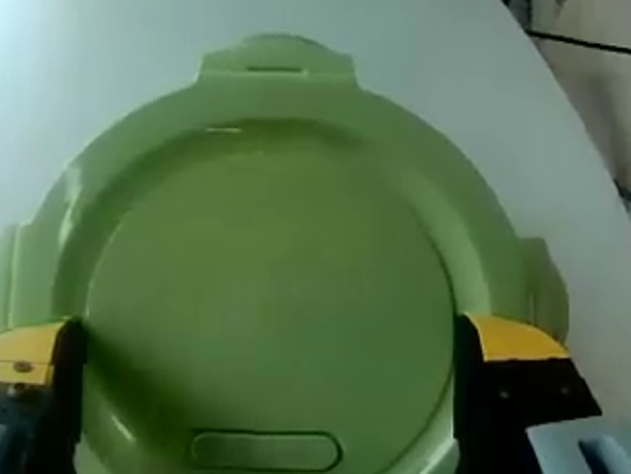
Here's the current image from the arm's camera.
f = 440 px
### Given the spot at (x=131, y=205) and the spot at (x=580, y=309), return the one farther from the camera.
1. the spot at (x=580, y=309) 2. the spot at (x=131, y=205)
1

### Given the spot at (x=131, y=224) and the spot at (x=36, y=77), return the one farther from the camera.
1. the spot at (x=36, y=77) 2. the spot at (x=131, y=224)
1

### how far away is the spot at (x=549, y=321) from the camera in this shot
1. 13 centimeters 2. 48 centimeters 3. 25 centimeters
1

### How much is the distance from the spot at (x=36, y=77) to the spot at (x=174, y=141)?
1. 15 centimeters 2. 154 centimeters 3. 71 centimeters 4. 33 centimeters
1

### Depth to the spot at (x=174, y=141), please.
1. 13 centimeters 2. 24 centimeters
1

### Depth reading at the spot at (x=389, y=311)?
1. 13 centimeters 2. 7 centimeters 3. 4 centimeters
1

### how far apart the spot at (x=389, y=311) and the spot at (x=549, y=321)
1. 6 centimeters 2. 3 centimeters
1

